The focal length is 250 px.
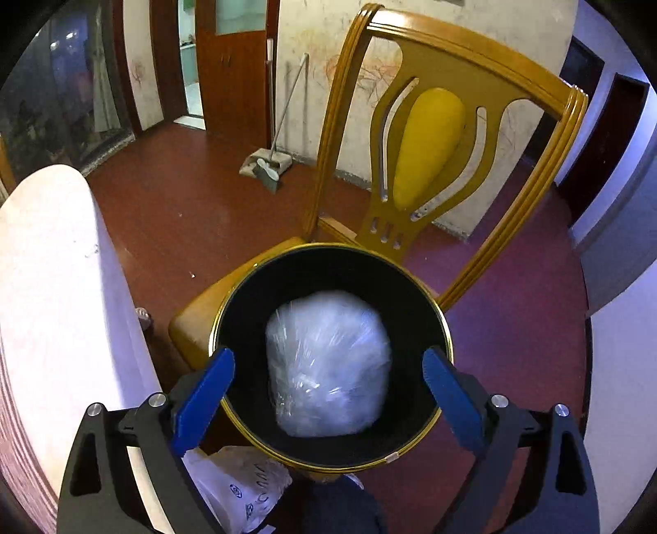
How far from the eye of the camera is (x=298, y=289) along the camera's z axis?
32.4 cm

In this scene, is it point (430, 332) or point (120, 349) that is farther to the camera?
point (430, 332)

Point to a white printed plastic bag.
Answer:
(233, 489)

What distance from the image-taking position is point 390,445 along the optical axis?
0.635ft

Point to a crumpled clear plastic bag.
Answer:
(328, 362)

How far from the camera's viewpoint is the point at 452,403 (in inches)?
2.98

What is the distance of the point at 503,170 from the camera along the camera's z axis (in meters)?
0.879

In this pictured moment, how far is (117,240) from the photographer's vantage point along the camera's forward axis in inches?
41.69

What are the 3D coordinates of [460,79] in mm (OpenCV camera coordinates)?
(194, -291, 245)

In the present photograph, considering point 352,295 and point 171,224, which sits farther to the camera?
point 171,224

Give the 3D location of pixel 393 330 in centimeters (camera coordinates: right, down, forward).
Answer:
(8.9, 7.1, 32.5)

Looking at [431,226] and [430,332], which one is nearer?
[430,332]

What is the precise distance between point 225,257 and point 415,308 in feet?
3.208

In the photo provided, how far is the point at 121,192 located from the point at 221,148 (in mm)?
831

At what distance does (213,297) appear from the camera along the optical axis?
1.664 feet

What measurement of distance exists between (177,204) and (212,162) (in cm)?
44.6

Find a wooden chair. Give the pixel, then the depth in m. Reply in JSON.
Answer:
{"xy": [192, 325], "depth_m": 0.460}

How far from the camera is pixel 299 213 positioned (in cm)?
126.1

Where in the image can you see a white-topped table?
[53,288]

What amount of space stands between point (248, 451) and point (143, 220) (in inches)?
56.00

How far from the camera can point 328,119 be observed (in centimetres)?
41.1
